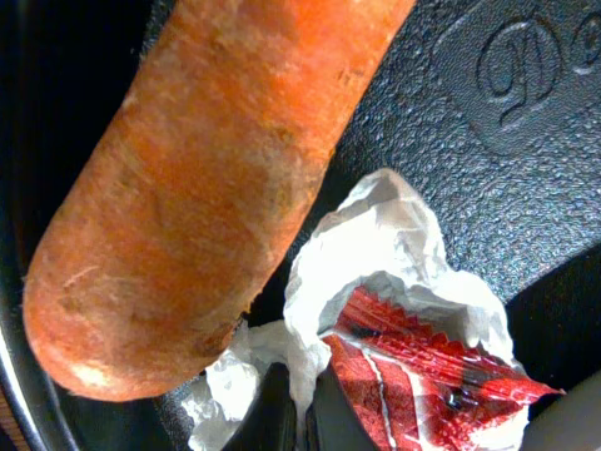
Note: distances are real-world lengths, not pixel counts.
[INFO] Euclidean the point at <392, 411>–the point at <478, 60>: 72mm
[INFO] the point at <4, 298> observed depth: 71mm
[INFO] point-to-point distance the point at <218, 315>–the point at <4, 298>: 39mm
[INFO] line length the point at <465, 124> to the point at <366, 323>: 45mm
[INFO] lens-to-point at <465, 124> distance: 77mm
